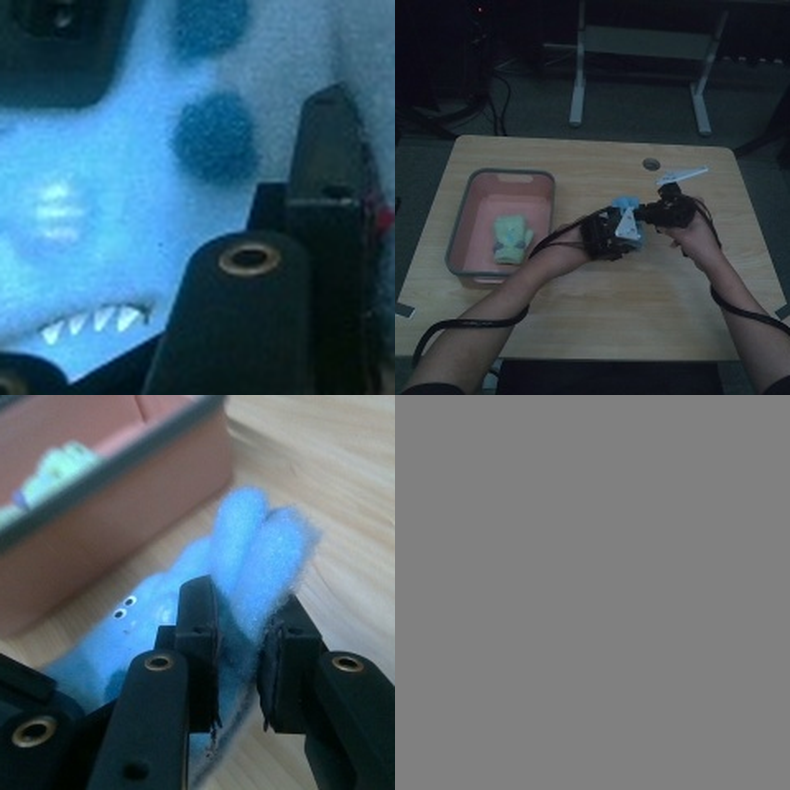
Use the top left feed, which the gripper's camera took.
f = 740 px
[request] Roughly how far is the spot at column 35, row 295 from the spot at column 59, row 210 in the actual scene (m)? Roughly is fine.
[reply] Roughly 0.01 meters in a straight line.
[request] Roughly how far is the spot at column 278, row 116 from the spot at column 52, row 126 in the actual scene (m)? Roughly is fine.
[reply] Roughly 0.03 meters in a straight line.
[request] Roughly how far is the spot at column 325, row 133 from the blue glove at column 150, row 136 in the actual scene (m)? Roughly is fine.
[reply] Roughly 0.03 meters in a straight line.
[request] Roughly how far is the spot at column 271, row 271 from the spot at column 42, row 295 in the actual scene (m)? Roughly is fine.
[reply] Roughly 0.04 meters in a straight line.
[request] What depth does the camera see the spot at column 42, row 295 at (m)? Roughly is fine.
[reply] I'd say 0.10 meters.
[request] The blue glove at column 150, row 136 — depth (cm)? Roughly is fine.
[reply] Its depth is about 10 centimeters.
